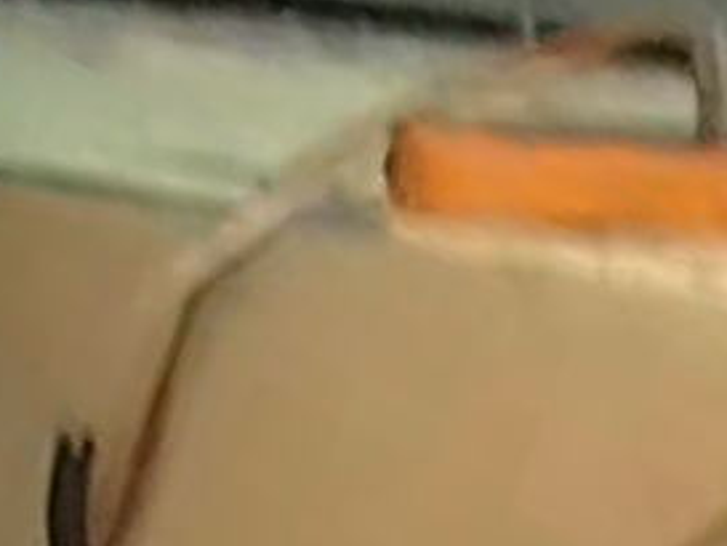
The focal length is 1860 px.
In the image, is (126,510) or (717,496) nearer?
(717,496)

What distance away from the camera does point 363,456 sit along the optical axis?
728mm

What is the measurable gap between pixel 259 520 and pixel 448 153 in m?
0.167

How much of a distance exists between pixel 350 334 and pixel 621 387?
105 millimetres

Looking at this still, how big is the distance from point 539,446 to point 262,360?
112mm

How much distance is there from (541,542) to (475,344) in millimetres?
86

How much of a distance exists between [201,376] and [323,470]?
0.198 ft

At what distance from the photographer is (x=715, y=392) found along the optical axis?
675 millimetres

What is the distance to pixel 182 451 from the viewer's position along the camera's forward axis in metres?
0.741

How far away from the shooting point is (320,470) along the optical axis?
2.404ft

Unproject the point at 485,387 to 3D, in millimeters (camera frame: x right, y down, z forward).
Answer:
(47, 44, 707)

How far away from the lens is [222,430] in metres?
0.734

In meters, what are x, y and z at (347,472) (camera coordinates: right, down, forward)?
(-0.006, 0.079, 0.731)

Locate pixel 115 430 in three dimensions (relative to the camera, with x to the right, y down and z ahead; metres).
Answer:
(-0.098, 0.062, 0.737)

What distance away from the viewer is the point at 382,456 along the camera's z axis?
727 millimetres

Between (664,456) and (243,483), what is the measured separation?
0.551 feet

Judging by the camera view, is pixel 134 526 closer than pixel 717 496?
No

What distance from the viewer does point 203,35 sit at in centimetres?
102.8

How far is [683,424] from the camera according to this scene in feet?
2.242

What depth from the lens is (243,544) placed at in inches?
29.47
